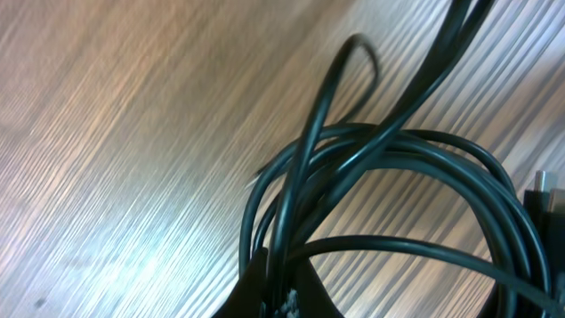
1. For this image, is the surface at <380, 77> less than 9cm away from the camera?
no
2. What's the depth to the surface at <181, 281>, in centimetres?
approximately 20.9cm
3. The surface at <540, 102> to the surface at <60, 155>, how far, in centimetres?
approximately 34.9cm
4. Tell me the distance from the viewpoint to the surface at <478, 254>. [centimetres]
approximately 20.1cm
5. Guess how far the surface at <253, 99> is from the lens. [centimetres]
approximately 20.8cm
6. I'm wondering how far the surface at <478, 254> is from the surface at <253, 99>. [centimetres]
approximately 19.4cm
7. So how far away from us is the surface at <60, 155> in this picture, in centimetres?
approximately 21.4cm
